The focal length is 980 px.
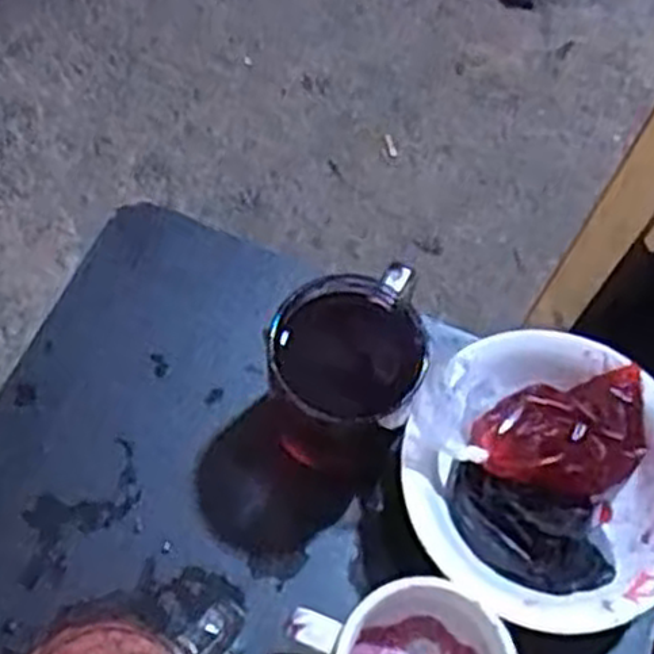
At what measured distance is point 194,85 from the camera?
146.0cm

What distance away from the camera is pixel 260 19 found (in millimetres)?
1520

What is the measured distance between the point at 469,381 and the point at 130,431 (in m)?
0.20

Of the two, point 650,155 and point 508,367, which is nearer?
point 508,367

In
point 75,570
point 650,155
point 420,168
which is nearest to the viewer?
point 75,570

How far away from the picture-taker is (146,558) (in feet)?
1.80

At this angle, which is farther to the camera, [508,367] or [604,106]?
[604,106]

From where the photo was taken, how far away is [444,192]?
4.700ft

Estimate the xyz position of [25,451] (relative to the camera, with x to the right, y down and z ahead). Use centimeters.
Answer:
(-17.4, 7.1, 57.0)

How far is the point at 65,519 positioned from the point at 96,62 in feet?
3.47

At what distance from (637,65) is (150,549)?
1217 millimetres

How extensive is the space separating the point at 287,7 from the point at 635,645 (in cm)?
123.0

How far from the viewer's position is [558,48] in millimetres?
1522

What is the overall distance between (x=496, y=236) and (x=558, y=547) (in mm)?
935

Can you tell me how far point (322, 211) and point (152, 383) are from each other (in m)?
0.87

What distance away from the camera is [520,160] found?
1431 millimetres

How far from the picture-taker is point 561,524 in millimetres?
505

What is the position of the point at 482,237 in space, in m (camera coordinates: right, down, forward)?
(0.227, -0.132, 1.416)

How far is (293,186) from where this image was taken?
1.43 metres

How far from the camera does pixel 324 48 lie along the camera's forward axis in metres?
1.50

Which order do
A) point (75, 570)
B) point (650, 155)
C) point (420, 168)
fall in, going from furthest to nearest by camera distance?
1. point (420, 168)
2. point (650, 155)
3. point (75, 570)

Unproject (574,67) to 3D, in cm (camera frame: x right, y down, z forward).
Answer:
(39.2, -41.3, 151.9)

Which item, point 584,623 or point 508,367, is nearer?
point 584,623
